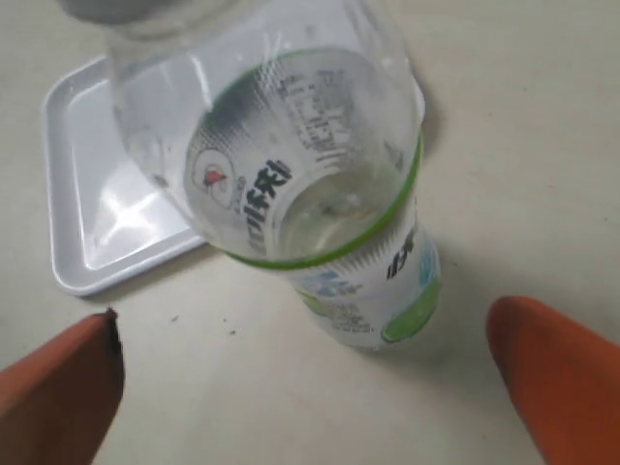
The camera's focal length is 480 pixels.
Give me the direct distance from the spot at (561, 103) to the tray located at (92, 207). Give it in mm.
Roughly 311 millimeters.
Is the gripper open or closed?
The gripper is open.
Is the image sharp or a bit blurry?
A bit blurry
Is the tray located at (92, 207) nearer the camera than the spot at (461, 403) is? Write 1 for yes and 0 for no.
0
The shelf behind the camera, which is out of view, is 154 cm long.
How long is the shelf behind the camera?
The shelf behind the camera is 154 cm long.
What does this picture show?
A clear plastic bottle with a green and white label stands on a pale surface in front of a white tray, with two orange-red gripper fingers at the lower edges of the view.
